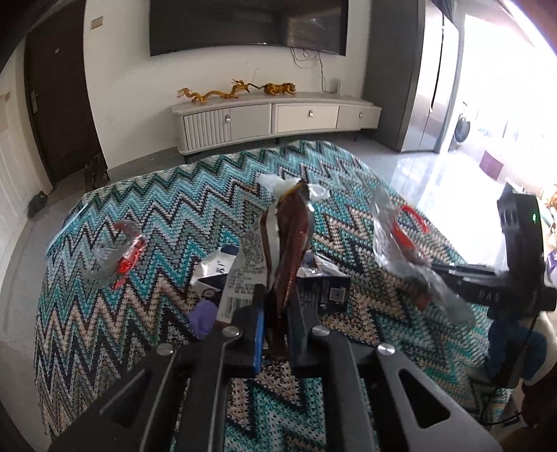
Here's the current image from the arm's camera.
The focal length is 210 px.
Given point x=203, y=201 and the dark blue carton located at x=323, y=287, the farther one from the lens is point x=203, y=201.
Of the white packet located at x=215, y=267 and the zigzag-patterned table cloth located at x=167, y=223, the one nearer the lens is the white packet.
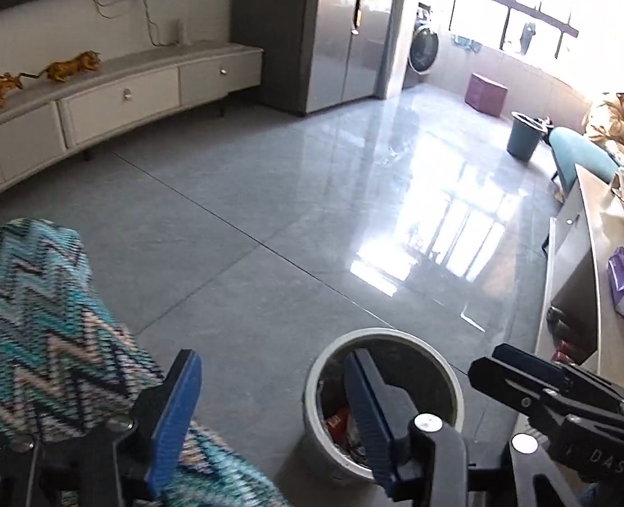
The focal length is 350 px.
Given the zigzag-patterned cloth located at x=13, y=315 and the white round trash bin located at x=385, y=337, the farther one from the lens is the white round trash bin.
Of point x=195, y=327 and the low white TV cabinet located at x=81, y=112, the one nearer the lens is point x=195, y=327.
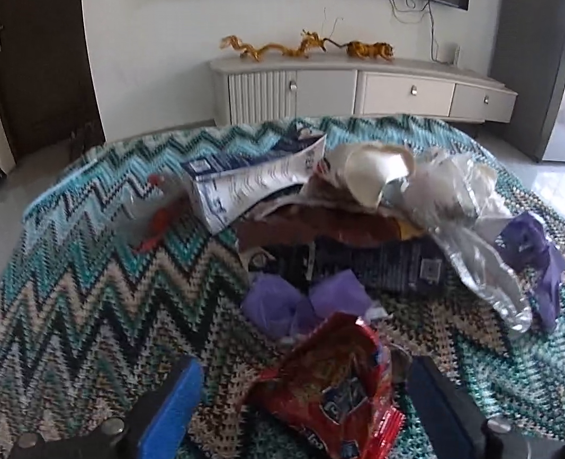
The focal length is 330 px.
Given the zigzag cloth located at x=62, y=297 and the red snack bag located at x=338, y=403, the farther one from the lens is the zigzag cloth.
Of the dark packet located at x=363, y=260 and point x=375, y=371, the one nearer the lens is point x=375, y=371.
